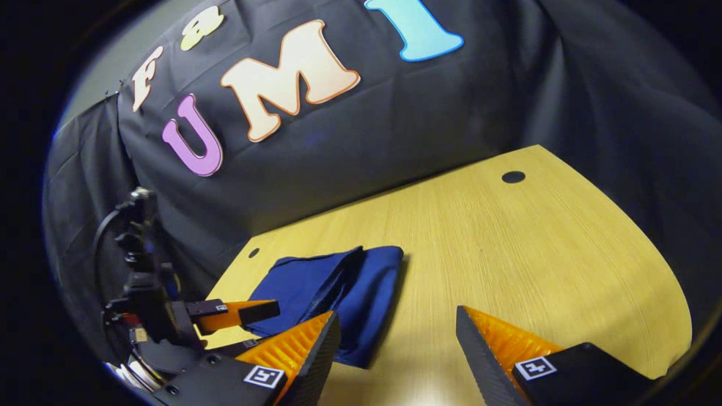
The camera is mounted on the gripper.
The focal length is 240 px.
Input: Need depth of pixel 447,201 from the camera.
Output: Looks like 502 millimeters.
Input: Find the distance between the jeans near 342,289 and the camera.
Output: Estimated at 338 millimeters.
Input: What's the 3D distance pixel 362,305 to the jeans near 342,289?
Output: About 44 millimeters.
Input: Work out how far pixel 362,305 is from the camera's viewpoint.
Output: It's 311 millimeters away.
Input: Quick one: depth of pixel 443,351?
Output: Estimated at 224 millimeters.
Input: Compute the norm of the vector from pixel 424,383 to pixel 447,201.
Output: I'd say 418 millimeters.
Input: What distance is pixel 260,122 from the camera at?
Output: That's 588 millimeters.
